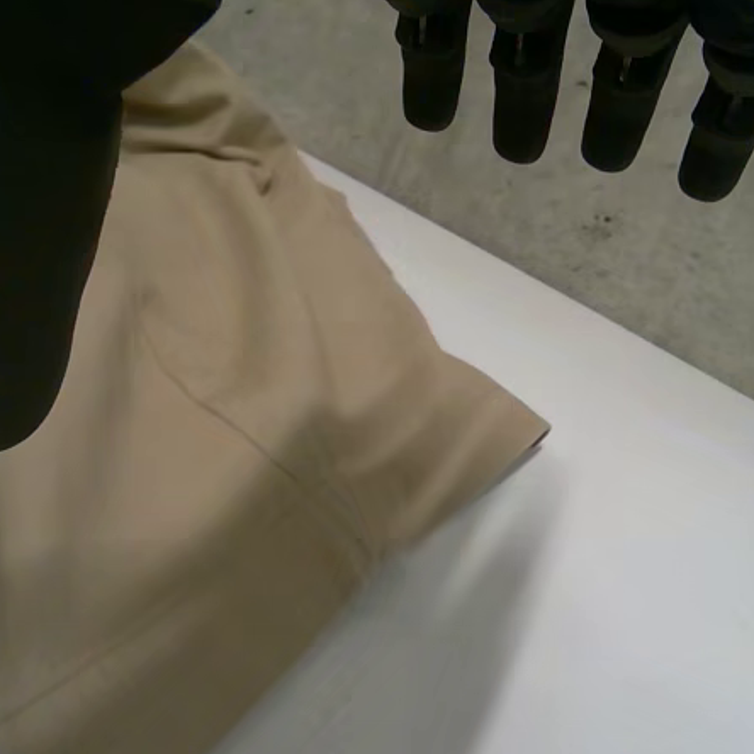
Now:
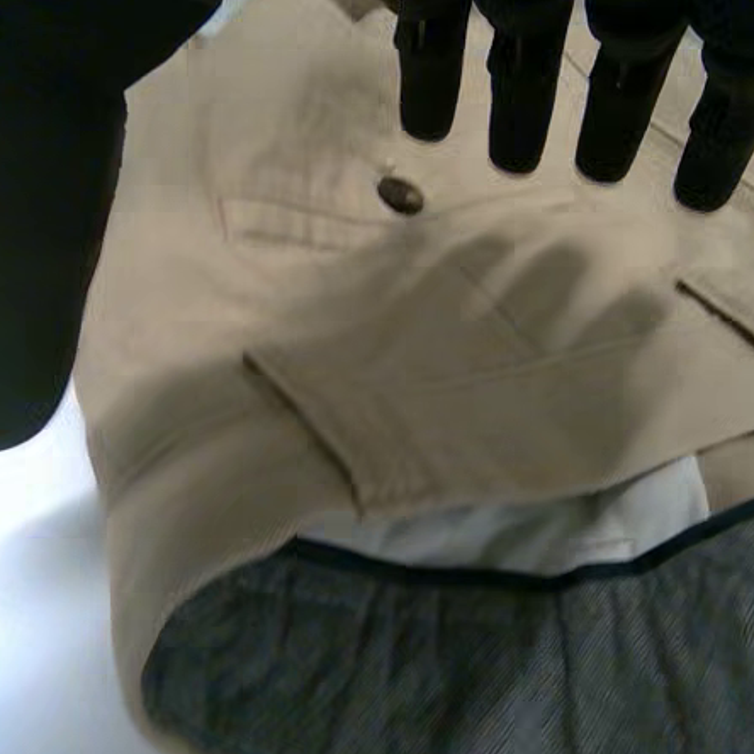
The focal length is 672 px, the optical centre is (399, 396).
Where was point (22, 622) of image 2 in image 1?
out of view
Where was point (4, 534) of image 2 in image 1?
out of view
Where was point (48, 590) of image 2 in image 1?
out of view
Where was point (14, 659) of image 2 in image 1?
out of view
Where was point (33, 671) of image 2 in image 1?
out of view
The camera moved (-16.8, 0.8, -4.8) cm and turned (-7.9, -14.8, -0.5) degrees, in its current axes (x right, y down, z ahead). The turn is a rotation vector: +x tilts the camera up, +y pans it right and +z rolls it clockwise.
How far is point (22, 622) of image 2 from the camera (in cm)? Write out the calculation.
Match in image 1: out of view, so can't triangulate
Estimated depth ≈ 23.2 cm
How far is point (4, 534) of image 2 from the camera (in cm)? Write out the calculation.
Match in image 1: out of view, so can't triangulate
Estimated depth ≈ 24.6 cm
